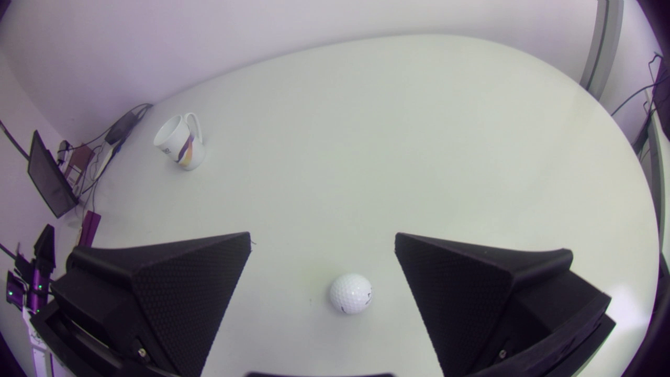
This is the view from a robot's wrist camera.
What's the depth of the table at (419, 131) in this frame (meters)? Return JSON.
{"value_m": 0.34}
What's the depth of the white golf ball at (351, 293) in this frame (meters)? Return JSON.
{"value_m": 0.21}
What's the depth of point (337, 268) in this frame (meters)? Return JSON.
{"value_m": 0.26}
